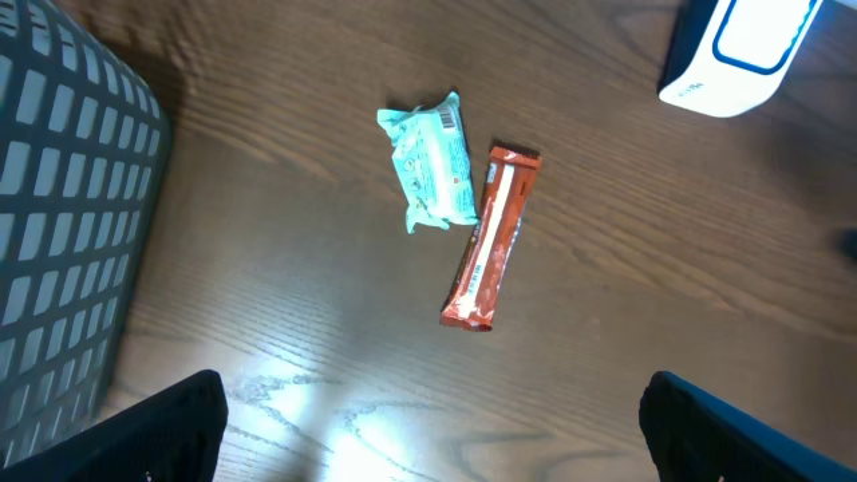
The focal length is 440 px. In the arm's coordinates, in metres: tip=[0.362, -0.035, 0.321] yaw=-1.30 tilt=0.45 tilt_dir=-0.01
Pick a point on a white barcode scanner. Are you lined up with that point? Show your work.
White barcode scanner: at (739, 35)
Spot straight below the gripper: (382, 265)
Error right in the image ~ 0.301 m
Error up in the image ~ 0.206 m
Image right, in the arm's axes = (cos(yaw), sin(yaw)) = (cos(-1.30), sin(-1.30)) = (0.267, -0.964)
Image up, in the arm's axes = (-sin(yaw), cos(yaw)) = (0.964, 0.267)
Move = error right * image right + error up * image up = 0.301 * (0.267, -0.964) + 0.206 * (0.964, 0.267) = (0.279, -0.235) m
New position = tip + move = (0.362, -0.035) + (0.279, -0.235) = (0.641, -0.270) m
Distance to move = sqrt(0.279**2 + (-0.235)**2) = 0.365 m
Lined up (within 0.02 m)? 0.365 >= 0.02, so no
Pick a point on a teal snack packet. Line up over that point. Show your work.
Teal snack packet: at (423, 131)
Spot straight below the gripper: (382, 265)
Error right in the image ~ 0.034 m
Error up in the image ~ 0.121 m
Image right, in the arm's axes = (cos(yaw), sin(yaw)) = (cos(-1.30), sin(-1.30)) = (0.267, -0.964)
Image up, in the arm's axes = (-sin(yaw), cos(yaw)) = (0.964, 0.267)
Move = error right * image right + error up * image up = 0.034 * (0.267, -0.964) + 0.121 * (0.964, 0.267) = (0.126, 0.000) m
New position = tip + move = (0.362, -0.035) + (0.126, 0.000) = (0.488, -0.035) m
Distance to move = sqrt(0.126**2 + 0.000**2) = 0.126 m
Already lined up (within 0.02 m)? 0.126 >= 0.02, so no
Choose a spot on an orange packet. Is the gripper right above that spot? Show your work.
Orange packet: at (513, 168)
Spot straight below the gripper: (382, 265)
Error right in the image ~ 0.125 m
Error up in the image ~ 0.096 m
Image right, in the arm's axes = (cos(yaw), sin(yaw)) = (cos(-1.30), sin(-1.30)) = (0.267, -0.964)
Image up, in the arm's axes = (-sin(yaw), cos(yaw)) = (0.964, 0.267)
Move = error right * image right + error up * image up = 0.125 * (0.267, -0.964) + 0.096 * (0.964, 0.267) = (0.126, -0.095) m
New position = tip + move = (0.362, -0.035) + (0.126, -0.095) = (0.488, -0.130) m
Distance to move = sqrt(0.126**2 + (-0.095)**2) = 0.158 m
Lined up (within 0.02 m)? 0.158 >= 0.02, so no
